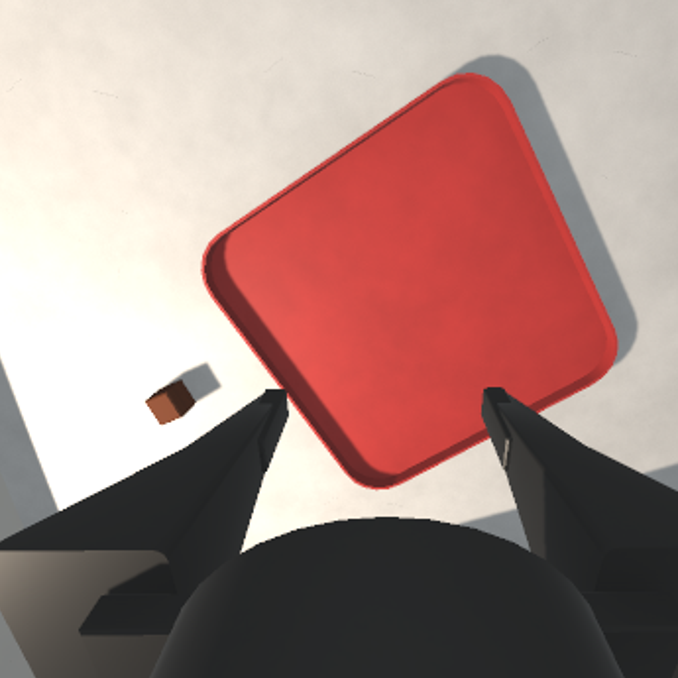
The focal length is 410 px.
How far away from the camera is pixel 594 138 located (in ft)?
0.91

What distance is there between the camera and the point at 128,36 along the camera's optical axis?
29.8cm

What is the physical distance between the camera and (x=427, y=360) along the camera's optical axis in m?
0.34

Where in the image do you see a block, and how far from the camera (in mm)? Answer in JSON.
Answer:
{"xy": [169, 401], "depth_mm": 350}

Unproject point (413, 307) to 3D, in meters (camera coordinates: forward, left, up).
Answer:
(0.327, -0.066, 0.025)

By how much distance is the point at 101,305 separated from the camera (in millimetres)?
361

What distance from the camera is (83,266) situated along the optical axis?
352 millimetres

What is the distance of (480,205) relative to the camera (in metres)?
0.30

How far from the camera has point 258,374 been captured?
1.195ft

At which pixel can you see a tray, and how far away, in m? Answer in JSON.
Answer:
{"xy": [415, 285], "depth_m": 0.322}

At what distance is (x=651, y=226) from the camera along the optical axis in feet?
0.95
